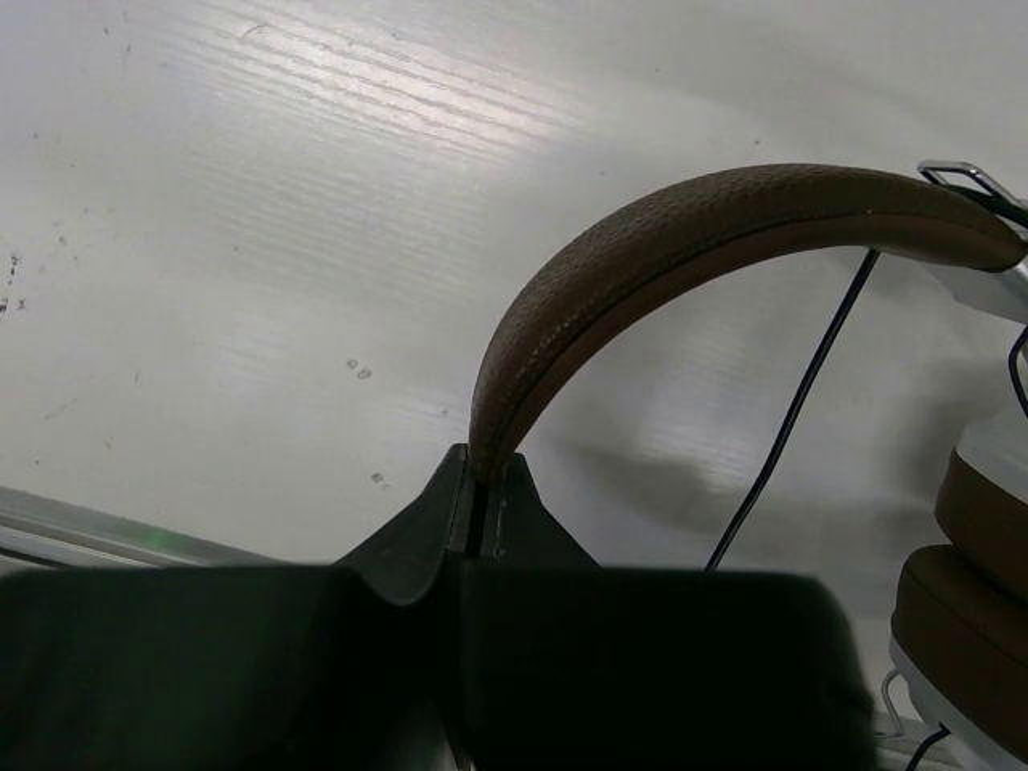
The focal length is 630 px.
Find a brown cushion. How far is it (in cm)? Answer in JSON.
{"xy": [977, 554], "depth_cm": 15.9}
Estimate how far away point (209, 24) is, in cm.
18.2
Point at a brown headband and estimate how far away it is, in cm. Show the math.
Position in the image: (691, 235)
Endpoints: (480, 374), (939, 186)
Size in pixels = √((939 − 480)² + (374 − 186)²) = 496 px
Physical size ≈ 9.1 cm
Distance from the camera = focal length × physical size ÷ size in pixels = 630 × 9.1 ÷ 496 = 11.6 cm
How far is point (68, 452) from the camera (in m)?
0.228
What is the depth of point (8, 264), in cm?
20.6
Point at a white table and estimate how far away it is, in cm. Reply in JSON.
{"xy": [241, 241], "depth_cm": 20.1}
